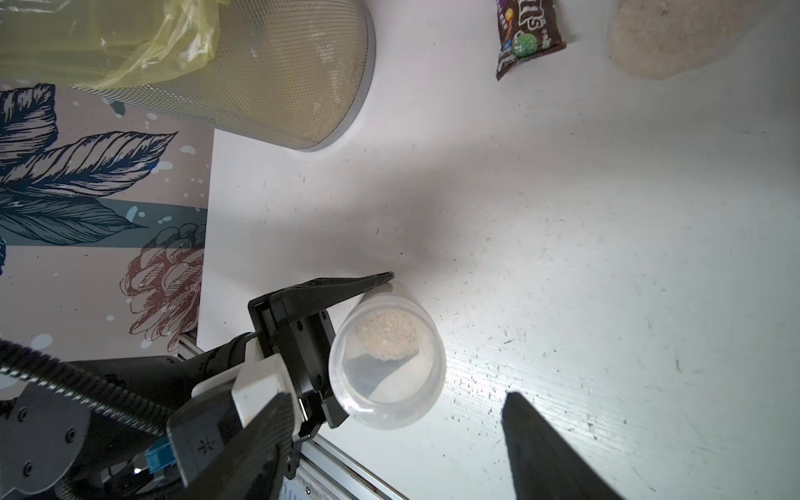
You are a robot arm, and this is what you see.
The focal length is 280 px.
The left/right gap between the gripper fingers and the tilted slim jar at (388, 364) measures 0.6 cm left.
The forward distance from the fingertips along the gripper's axis to the tilted slim jar at (388, 364) is 3.8 cm.
